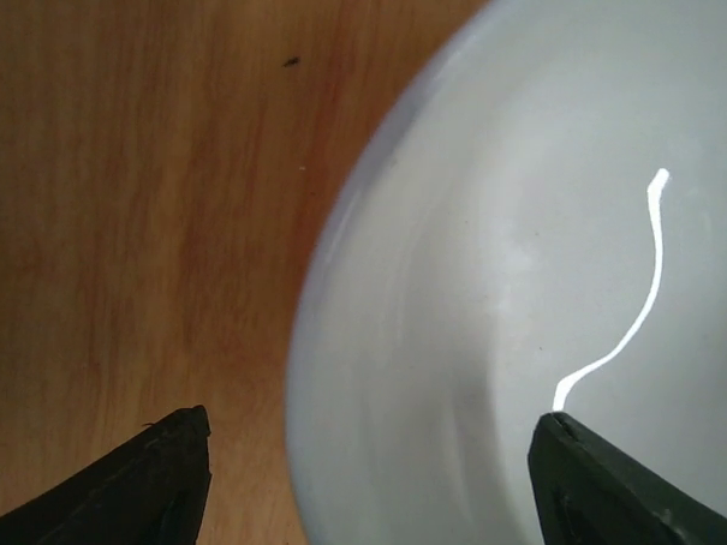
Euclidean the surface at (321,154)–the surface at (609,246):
2.9 in.
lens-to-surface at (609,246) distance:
4.6 in.
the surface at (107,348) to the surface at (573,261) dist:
4.6 in.
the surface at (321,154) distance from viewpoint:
4.2 in.
